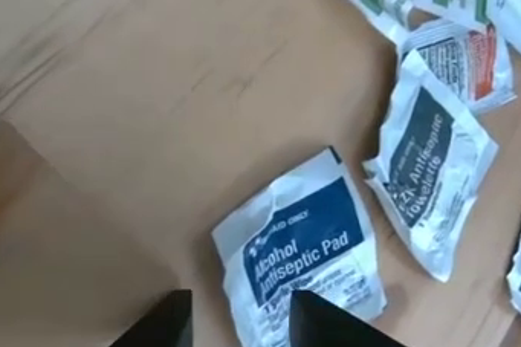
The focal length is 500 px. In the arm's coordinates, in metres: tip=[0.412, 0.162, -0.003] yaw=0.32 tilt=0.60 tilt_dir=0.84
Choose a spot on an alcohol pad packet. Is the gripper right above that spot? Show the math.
Alcohol pad packet: at (303, 260)
Where the gripper would land: (230, 301)
Gap right in the picture ~ 0.020 m
Gap up in the picture ~ 0.008 m
Picture right, in the arm's axes = (cos(yaw), sin(yaw)) = (cos(0.32), sin(0.32)) = (0.949, 0.315)
Picture up, in the arm's axes = (-sin(yaw), cos(yaw)) = (-0.315, 0.949)
Move = gap right * picture right + gap up * picture up = 0.020 * (0.949, 0.315) + 0.008 * (-0.315, 0.949) = (0.016, 0.014) m
Target = tip + move = (0.412, 0.162) + (0.016, 0.014) = (0.428, 0.176) m
Length of the move = sqrt(0.016**2 + 0.014**2) = 0.021 m
Lined up (within 0.02 m)? 0.021 >= 0.02, so no
